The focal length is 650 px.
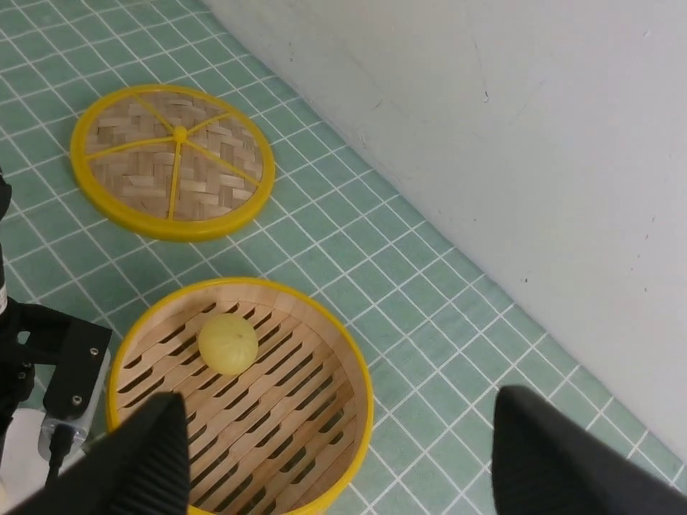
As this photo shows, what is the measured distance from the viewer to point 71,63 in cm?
80.4

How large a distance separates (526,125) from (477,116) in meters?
0.057

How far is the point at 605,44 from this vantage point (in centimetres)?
57.4

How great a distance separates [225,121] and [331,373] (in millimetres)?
346

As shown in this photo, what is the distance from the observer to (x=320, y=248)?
0.740 meters

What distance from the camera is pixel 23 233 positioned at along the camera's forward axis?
0.639m

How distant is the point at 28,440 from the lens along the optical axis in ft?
1.670

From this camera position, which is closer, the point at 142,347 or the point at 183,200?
the point at 142,347

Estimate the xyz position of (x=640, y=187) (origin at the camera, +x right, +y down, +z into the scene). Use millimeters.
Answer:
(270, -64, 610)

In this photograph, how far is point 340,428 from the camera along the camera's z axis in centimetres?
58.3

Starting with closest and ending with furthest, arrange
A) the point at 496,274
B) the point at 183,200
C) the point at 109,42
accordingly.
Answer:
the point at 183,200 < the point at 496,274 < the point at 109,42

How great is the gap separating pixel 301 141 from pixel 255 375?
35.8 cm

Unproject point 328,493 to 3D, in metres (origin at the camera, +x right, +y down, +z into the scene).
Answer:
(-0.012, 0.185, 0.507)

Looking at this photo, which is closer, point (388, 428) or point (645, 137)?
point (645, 137)

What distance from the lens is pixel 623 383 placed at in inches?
28.29

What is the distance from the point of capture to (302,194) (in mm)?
783

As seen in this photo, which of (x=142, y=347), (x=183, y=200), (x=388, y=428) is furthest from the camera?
(x=183, y=200)

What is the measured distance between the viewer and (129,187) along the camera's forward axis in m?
0.684

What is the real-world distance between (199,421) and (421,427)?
0.727 feet

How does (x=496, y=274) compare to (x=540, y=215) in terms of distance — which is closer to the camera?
(x=540, y=215)

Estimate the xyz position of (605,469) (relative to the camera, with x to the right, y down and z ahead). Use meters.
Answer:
(0.034, 0.028, 0.086)

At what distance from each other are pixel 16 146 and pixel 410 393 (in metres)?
0.500

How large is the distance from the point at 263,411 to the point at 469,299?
299mm
